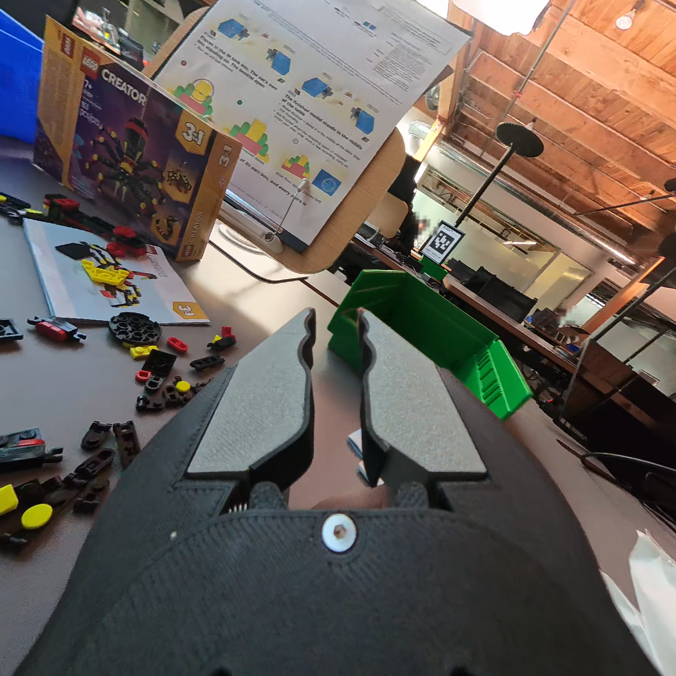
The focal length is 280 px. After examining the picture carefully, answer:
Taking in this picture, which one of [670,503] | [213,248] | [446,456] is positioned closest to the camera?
[446,456]

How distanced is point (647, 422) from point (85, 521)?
0.82 meters

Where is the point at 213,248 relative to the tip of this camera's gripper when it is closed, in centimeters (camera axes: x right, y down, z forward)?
(-17.8, -11.5, 25.5)

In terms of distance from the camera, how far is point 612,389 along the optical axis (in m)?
0.55

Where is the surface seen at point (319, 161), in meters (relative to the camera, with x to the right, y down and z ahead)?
(-0.024, -0.227, 0.363)

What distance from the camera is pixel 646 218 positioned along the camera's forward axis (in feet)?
16.23

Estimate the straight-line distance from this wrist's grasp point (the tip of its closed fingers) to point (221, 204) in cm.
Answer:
26.1

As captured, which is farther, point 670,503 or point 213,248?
point 670,503

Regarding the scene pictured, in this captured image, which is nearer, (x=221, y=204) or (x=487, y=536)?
(x=487, y=536)

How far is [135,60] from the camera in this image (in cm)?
390.3

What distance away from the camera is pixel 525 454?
0.07m

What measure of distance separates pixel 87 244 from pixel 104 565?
299mm

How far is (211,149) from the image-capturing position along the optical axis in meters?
0.27

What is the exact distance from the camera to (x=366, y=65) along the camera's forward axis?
1.265 ft

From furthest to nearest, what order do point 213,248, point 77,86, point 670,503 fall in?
point 670,503, point 213,248, point 77,86

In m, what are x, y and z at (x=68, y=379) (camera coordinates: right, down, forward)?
(-0.150, 0.023, 0.158)

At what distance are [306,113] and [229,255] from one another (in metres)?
0.21

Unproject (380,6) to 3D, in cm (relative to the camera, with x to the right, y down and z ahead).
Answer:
(6.2, -49.2, 42.1)

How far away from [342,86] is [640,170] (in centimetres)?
597.3

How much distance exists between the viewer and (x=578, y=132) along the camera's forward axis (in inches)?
161.71

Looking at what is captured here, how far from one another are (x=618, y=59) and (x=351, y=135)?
15.301 ft

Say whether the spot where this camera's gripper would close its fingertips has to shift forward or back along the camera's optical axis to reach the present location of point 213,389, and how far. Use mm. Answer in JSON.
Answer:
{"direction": "back", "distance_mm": 68}

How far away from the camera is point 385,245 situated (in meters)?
2.09

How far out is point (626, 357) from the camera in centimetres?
497.0

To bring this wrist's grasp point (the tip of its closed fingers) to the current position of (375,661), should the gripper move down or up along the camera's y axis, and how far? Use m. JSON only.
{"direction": "down", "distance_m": 0.056}

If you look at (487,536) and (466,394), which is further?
(466,394)

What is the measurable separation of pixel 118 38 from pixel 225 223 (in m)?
5.77
